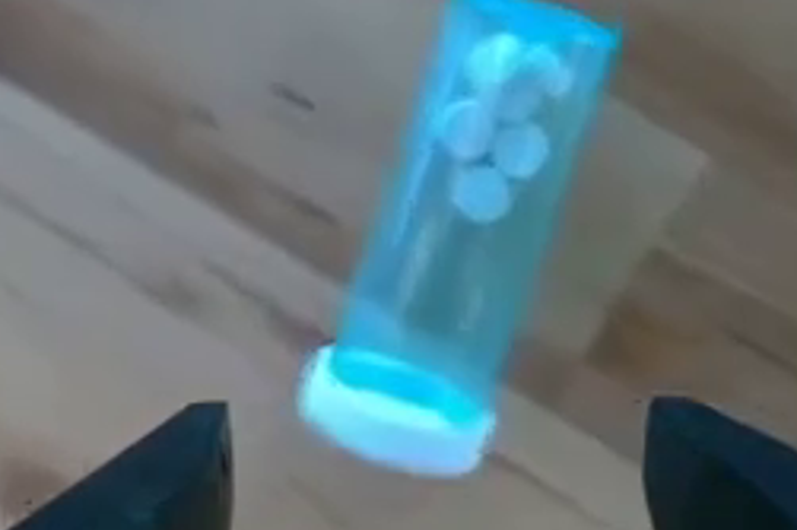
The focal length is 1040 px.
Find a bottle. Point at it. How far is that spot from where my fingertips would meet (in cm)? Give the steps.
Where the fingertips would meet: pixel (458, 442), depth ≈ 10.9 cm
Bottle: pixel (411, 369), depth ≈ 14.7 cm
Forward = object depth - fingertip depth = 14.7 - 10.9 = 3.8 cm
Right of the fingertips ≈ -0.3 cm
Down from the fingertips ≈ -0.4 cm
Distance = √(forward² + right² + down²) = √(3.8² + (-0.3)² + (-0.4)²) = 3.8 cm
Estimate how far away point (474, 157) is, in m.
0.15
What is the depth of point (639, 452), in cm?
15.2
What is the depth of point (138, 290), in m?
0.17
